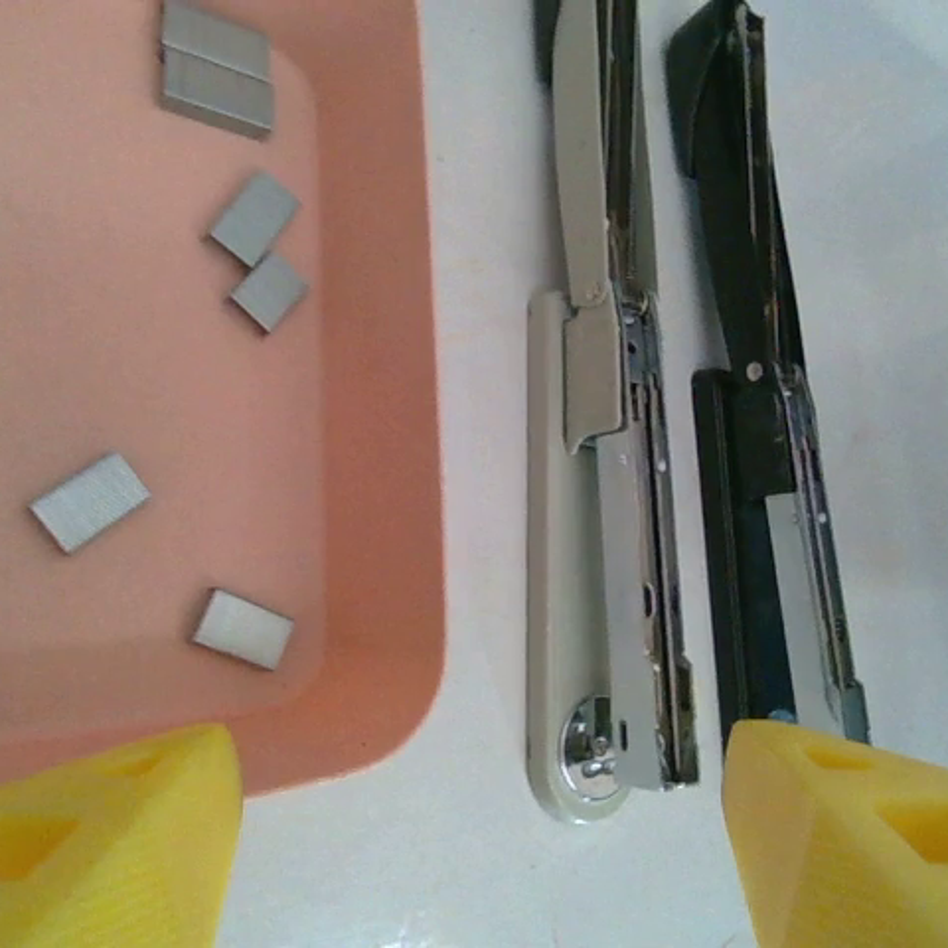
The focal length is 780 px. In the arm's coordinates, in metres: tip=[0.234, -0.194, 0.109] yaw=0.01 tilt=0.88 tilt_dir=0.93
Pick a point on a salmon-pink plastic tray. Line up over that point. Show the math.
Salmon-pink plastic tray: at (26, 208)
Where the gripper would land: (227, 710)
Error right in the picture ≈ -0.048 m
Error up in the picture ≈ 0.103 m
Picture right, in the arm's axes = (cos(yaw), sin(yaw)) = (cos(0.01), sin(0.01)) = (1.000, 0.010)
Picture up, in the arm's axes = (-sin(yaw), cos(yaw)) = (-0.010, 1.000)
Move = error right × picture right + error up × picture up = -0.048 × (1.000, 0.010) + 0.103 × (-0.010, 1.000) = (-0.049, 0.103) m
Goal = tip + move = (0.234, -0.194) + (-0.049, 0.103) = (0.185, -0.091) m
Length of the move = √((-0.049)² + 0.103²) = 0.114 m
Lined up already (within 0.02 m)? 0.114 ≥ 0.02, so no
